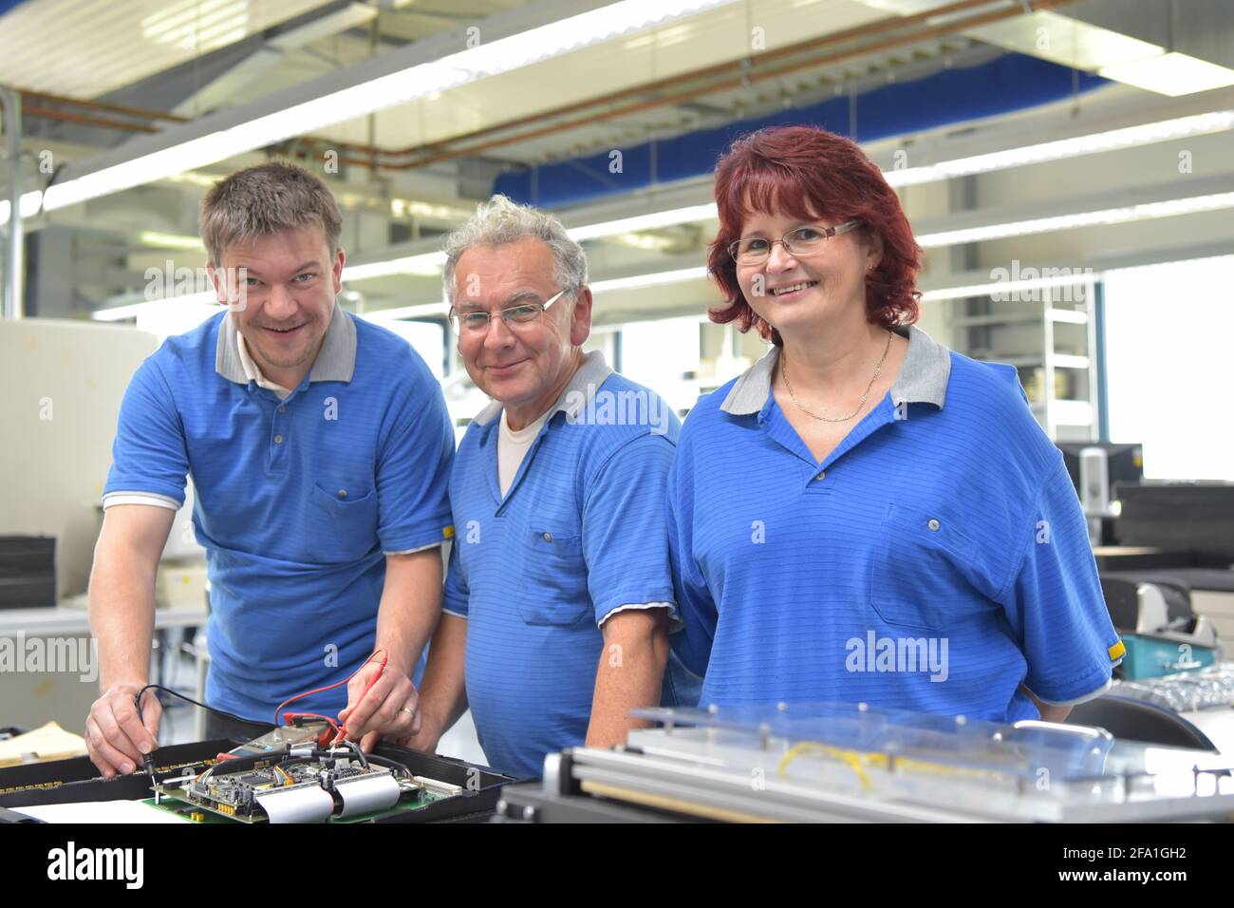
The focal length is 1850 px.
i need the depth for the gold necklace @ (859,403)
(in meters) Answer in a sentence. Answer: In camera coordinates, the gold necklace @ (859,403) has a depth of 2.025 m.
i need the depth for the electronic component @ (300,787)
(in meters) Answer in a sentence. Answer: In camera coordinates, the electronic component @ (300,787) has a depth of 1.895 m.
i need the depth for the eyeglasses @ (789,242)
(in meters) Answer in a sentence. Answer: In camera coordinates, the eyeglasses @ (789,242) has a depth of 2.008 m.
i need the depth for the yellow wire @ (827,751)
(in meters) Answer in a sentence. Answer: In camera coordinates, the yellow wire @ (827,751) has a depth of 1.508 m.
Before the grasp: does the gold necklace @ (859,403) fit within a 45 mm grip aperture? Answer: No.
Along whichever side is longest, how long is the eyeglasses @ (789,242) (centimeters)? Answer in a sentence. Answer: Tip to tip, the eyeglasses @ (789,242) measures about 14.7 cm.
